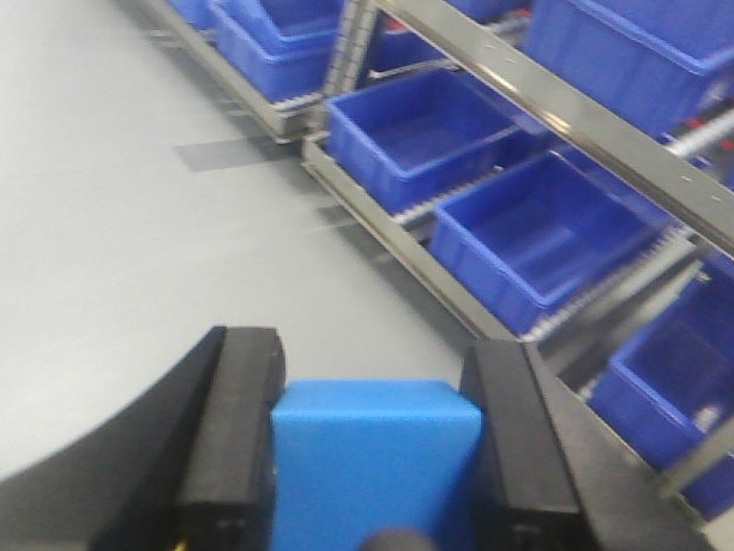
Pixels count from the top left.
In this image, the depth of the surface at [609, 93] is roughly 1000 mm.
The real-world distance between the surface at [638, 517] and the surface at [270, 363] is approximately 61 mm.
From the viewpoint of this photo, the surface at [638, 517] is 74 mm away.
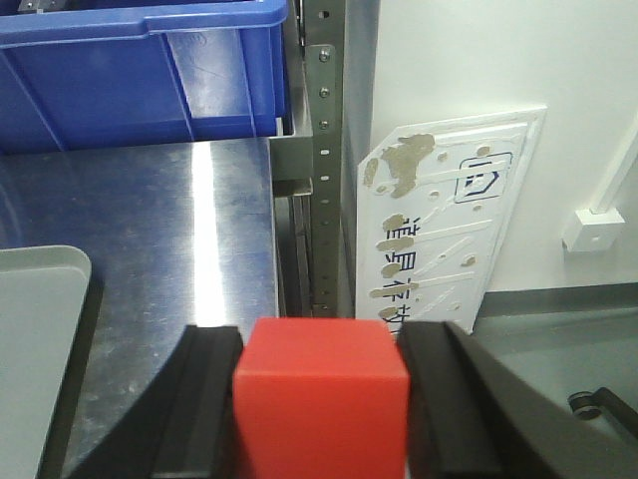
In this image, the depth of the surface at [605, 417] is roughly 1076 mm.
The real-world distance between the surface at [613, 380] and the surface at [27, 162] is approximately 1226 mm.
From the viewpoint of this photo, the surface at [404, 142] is 783 mm away.
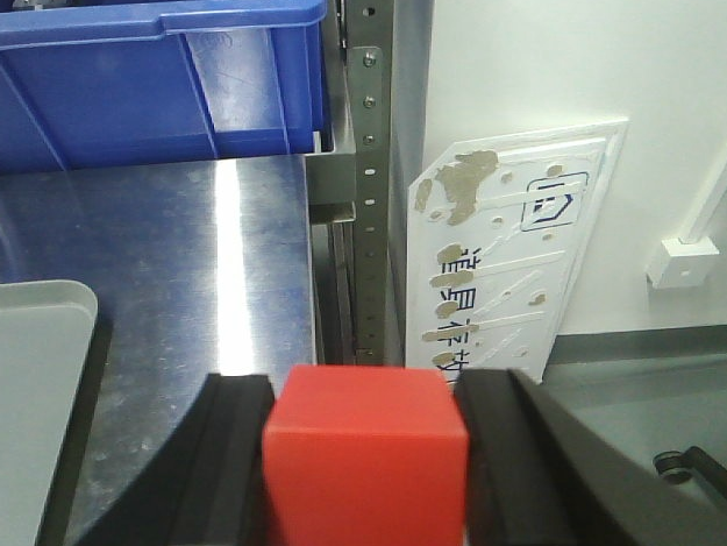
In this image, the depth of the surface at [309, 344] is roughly 373 mm.
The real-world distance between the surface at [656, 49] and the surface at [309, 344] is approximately 617 mm.
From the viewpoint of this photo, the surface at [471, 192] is 820 mm away.
